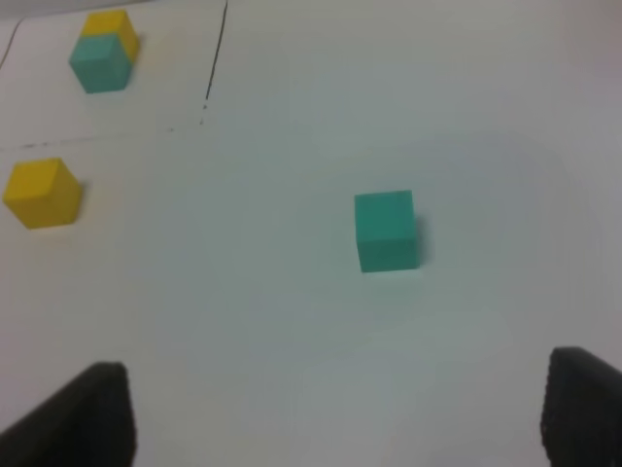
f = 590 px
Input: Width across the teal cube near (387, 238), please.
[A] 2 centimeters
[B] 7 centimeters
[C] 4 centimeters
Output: [C] 4 centimeters
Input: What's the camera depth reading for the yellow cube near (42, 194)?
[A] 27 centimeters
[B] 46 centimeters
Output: [B] 46 centimeters
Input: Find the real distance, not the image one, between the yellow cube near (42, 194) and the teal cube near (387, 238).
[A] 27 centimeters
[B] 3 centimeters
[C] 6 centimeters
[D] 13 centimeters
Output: [A] 27 centimeters
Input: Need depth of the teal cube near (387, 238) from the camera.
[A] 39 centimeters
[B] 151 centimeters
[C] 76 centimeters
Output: [A] 39 centimeters
